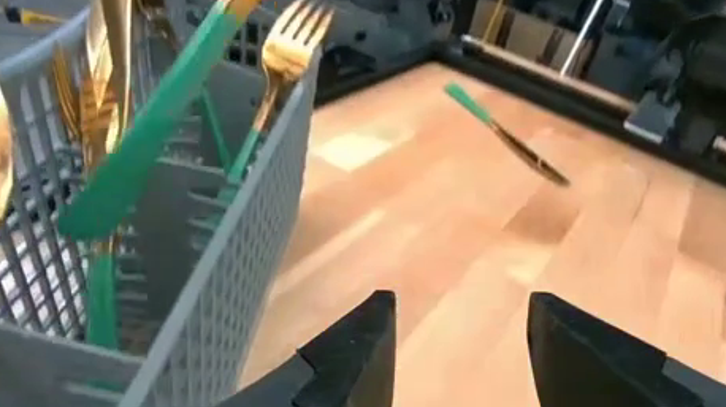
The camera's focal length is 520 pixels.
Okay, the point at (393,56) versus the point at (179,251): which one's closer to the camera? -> point at (179,251)
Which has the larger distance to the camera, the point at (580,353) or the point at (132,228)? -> point at (132,228)
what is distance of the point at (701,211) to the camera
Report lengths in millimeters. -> 529
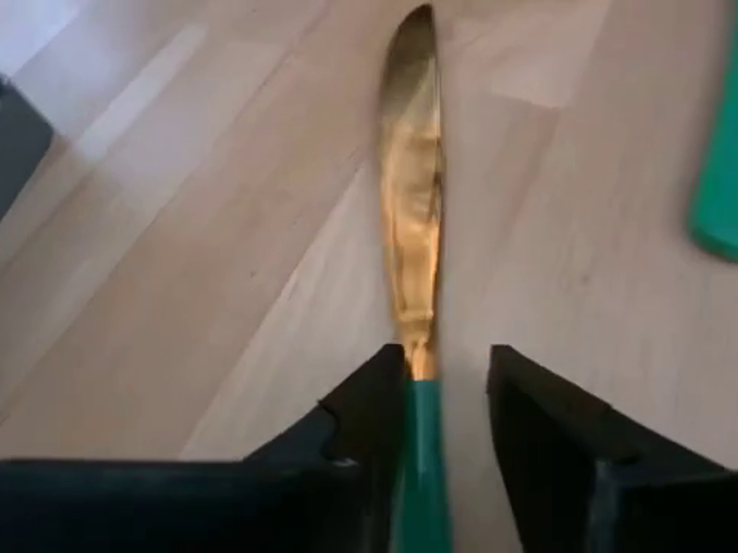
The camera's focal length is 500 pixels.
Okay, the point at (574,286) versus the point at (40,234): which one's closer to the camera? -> point at (574,286)
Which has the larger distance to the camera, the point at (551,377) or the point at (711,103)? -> point at (711,103)
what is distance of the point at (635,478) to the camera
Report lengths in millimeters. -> 52
